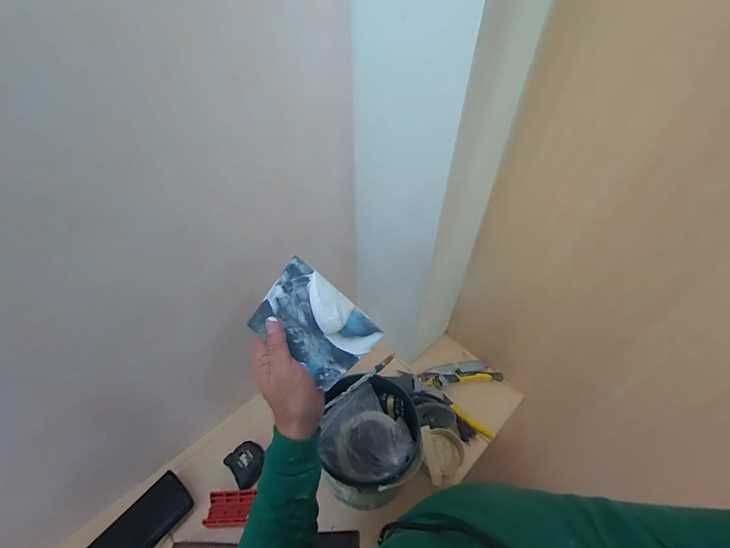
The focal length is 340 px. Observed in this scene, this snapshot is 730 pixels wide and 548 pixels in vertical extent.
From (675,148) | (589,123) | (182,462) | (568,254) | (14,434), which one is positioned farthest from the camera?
(182,462)

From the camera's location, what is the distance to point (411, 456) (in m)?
0.518

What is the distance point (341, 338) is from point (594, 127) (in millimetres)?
414

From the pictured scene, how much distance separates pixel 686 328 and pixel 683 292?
0.180 ft

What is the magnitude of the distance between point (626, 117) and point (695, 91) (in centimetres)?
6.1

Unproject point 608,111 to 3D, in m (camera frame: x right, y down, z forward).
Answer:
(0.295, -0.197, 0.410)

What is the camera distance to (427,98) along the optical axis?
56.4 cm

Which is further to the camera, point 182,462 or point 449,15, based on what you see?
point 182,462

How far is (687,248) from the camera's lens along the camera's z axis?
405mm

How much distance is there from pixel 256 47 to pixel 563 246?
0.523m

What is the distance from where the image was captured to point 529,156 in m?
0.504

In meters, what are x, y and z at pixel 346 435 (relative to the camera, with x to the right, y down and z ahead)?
(-0.029, 0.252, 0.530)

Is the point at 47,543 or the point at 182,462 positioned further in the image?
the point at 182,462

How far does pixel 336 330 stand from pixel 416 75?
1.410ft

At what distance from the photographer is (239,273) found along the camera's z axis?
565 mm

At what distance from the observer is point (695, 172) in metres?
0.369

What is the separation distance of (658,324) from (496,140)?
1.144 feet

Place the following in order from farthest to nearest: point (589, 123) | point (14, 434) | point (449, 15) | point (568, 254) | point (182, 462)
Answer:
point (182, 462) > point (568, 254) > point (449, 15) > point (589, 123) > point (14, 434)

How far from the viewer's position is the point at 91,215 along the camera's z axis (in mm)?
269

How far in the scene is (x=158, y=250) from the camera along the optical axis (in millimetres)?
391

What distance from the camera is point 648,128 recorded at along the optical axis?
0.389m

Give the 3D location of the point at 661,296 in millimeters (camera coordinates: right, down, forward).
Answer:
(402, 31, 460)

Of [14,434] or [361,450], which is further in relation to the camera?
[361,450]
